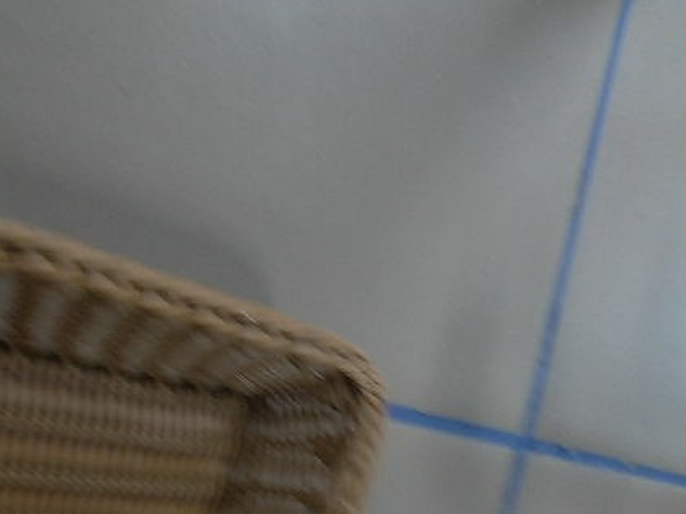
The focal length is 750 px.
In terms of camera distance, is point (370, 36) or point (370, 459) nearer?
point (370, 459)

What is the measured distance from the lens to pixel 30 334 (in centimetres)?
28.7

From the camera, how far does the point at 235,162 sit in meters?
0.365

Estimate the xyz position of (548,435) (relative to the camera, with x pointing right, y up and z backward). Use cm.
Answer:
(13.8, -12.0, -50.3)

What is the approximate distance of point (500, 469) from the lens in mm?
475

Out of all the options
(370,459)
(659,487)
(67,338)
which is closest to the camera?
(67,338)

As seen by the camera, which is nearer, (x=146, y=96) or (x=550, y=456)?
(x=146, y=96)

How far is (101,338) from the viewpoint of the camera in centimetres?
29.2

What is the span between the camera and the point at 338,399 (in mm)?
334

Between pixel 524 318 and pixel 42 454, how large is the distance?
306 millimetres

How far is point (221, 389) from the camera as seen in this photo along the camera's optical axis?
348 millimetres

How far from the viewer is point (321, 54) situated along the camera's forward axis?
0.395 metres

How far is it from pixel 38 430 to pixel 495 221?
0.292 m

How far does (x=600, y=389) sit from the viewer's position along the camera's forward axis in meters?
0.536

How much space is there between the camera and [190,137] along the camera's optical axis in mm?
351

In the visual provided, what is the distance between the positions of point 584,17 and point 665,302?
22.3 cm

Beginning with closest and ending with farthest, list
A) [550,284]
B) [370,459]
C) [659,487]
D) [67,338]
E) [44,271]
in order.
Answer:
[44,271] → [67,338] → [370,459] → [550,284] → [659,487]

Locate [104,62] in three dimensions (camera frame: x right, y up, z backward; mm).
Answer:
(-103, 84, -328)

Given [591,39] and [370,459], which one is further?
[591,39]

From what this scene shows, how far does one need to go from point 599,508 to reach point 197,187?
1.237ft

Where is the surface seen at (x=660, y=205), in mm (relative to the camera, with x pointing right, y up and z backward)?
(239, 39, -576)

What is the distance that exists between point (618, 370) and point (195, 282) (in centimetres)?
34.0

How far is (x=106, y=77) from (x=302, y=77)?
4.00 inches
